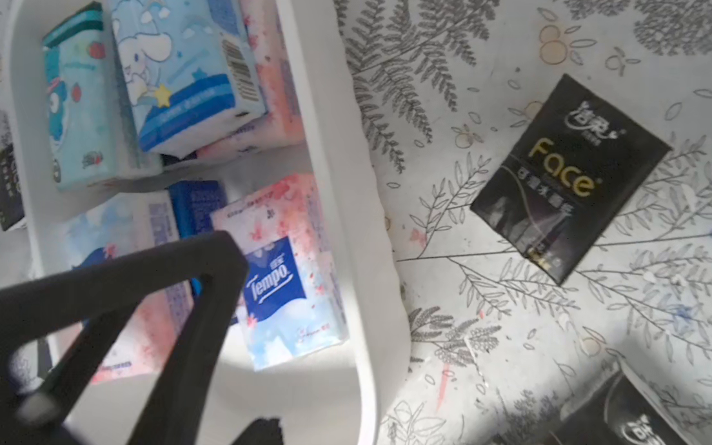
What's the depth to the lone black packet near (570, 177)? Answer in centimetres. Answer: About 15.1 cm from the camera.
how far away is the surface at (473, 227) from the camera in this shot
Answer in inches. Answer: Maybe 7.6 in.
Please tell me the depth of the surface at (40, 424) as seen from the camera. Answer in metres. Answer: That's 0.097 m.
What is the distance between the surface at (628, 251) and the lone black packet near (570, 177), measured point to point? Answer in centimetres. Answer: About 4.3 cm, straight-line.
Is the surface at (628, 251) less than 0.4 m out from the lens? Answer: Yes
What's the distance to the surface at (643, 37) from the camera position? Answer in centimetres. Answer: About 15.4 cm from the camera.
